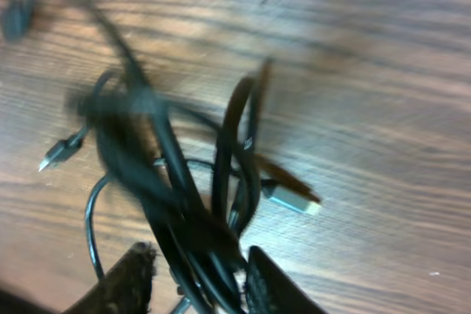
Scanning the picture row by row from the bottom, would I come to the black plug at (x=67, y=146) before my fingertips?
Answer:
No.
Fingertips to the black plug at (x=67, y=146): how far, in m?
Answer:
I estimate 0.147 metres.
